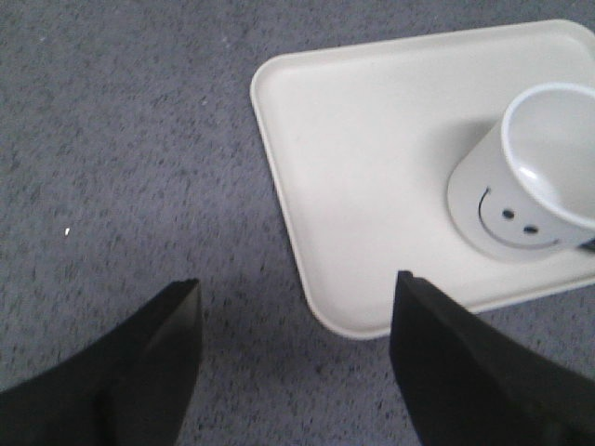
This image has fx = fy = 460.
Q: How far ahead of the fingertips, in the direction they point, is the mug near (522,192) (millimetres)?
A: 124 mm
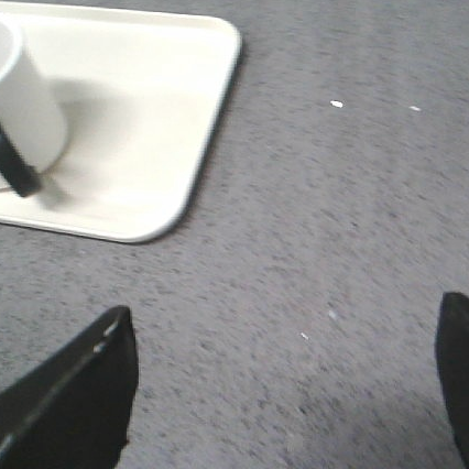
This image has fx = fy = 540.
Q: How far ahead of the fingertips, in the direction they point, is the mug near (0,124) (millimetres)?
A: 218 mm
